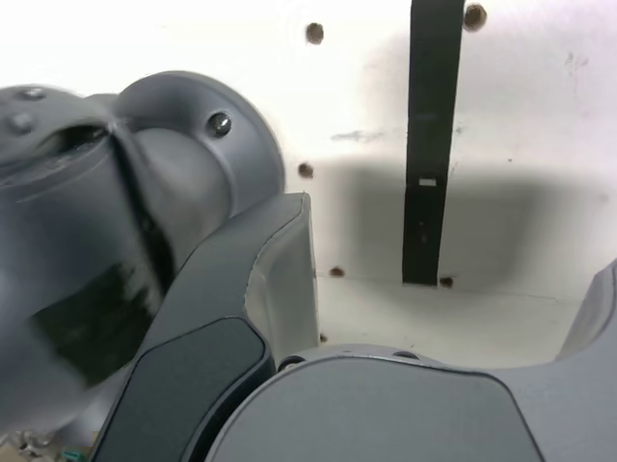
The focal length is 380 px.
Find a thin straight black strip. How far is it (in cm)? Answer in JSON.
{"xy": [436, 18], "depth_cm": 14.8}
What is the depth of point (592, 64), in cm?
14.3
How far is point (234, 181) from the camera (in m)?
0.192
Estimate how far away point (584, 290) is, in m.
0.197
